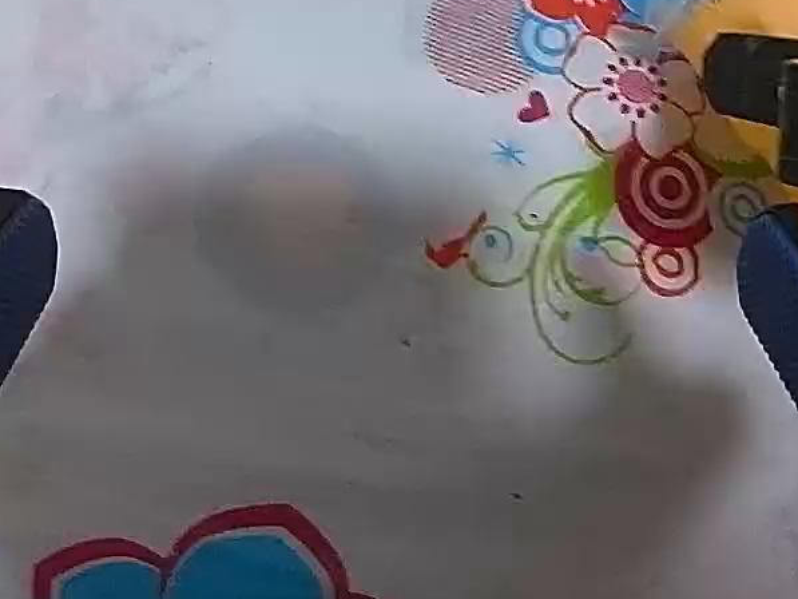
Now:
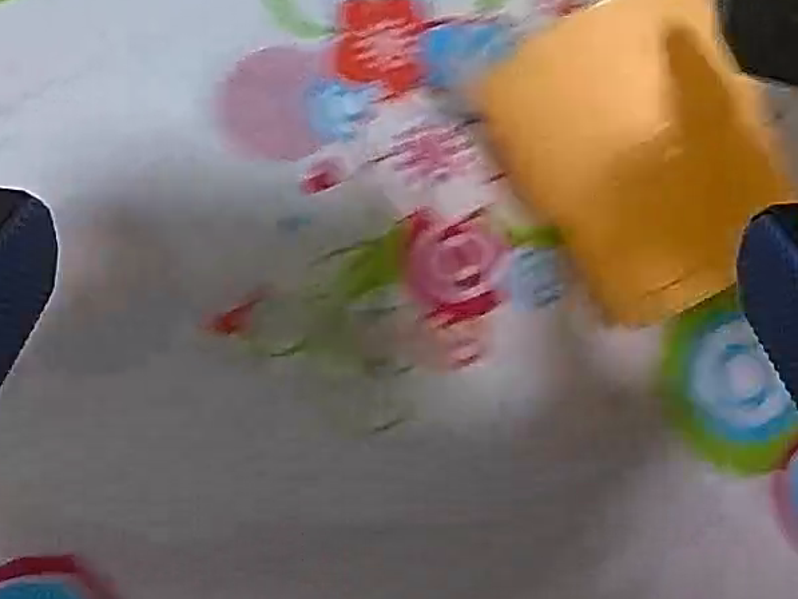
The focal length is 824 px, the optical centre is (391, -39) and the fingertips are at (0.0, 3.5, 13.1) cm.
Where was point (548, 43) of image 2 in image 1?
out of view
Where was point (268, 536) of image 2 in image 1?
[492, 474]
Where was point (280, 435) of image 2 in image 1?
[501, 368]
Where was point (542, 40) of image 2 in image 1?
out of view
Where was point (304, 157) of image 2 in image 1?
[513, 88]
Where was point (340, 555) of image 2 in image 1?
[565, 490]
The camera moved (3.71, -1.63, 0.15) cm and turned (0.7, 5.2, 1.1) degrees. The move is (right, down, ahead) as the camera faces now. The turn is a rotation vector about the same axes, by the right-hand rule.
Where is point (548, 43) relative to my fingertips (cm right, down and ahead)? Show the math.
Same point in image 1: out of view, so can't triangulate
Estimated depth ≈ 18.6 cm
Right of the camera = (x - centre x) · depth / focal length = (548 - 391) · 18.6 / 824 = 3.5 cm
Down from the camera = (y - centre y) · depth / focal length = (43 - (-39)) · 18.6 / 824 = 1.9 cm
From the fingertips = (right, down, depth) - fingertips = (3.5, 1.9, 18.6) - (0.0, 3.5, 13.1) = (3.5, -1.6, 5.5) cm
Would the fingertips close on that exact spot? no
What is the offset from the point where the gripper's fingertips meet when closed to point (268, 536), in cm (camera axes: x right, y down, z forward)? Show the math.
Same point in image 1: (492, 474)
Lens distortion: too large to triangulate
Estimated depth ≈ 14.8 cm
Right of the camera ≈ -2.7 cm
Down from the camera ≈ 12.7 cm
From the fingertips = (right, down, depth) - fingertips = (-2.7, 12.7, 14.8) - (0.0, 3.5, 13.1) = (-2.7, 9.2, 1.7) cm
Would the fingertips close on that exact spot? no
